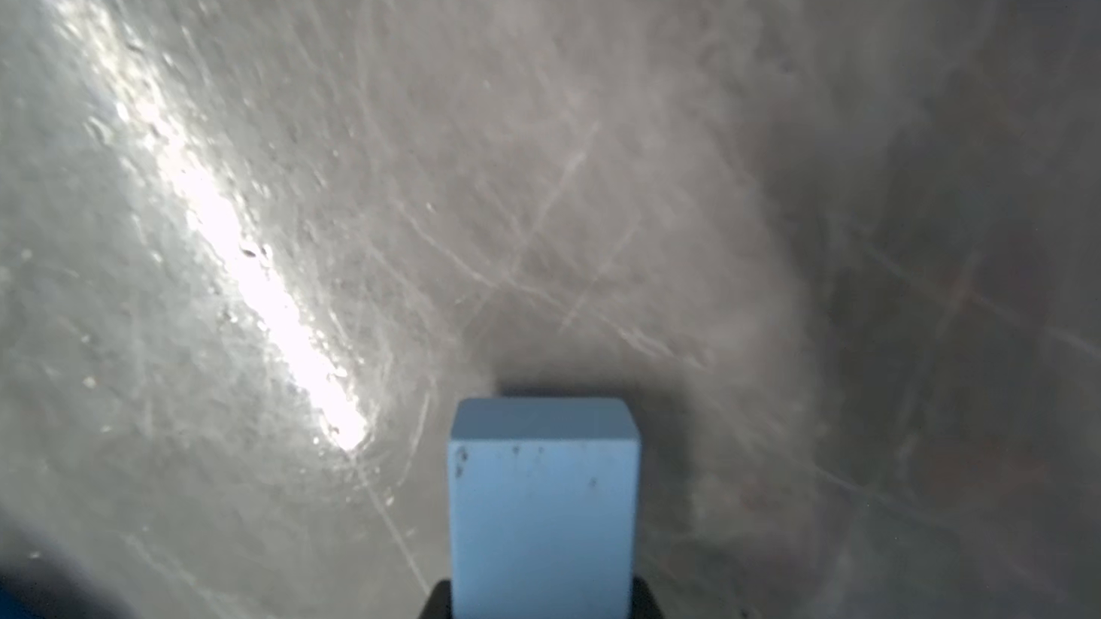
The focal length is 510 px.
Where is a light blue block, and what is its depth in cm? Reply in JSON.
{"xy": [539, 456], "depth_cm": 7.4}
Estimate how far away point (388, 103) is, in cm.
8.5
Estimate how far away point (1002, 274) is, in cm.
9.6
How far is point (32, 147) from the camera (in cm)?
8.5
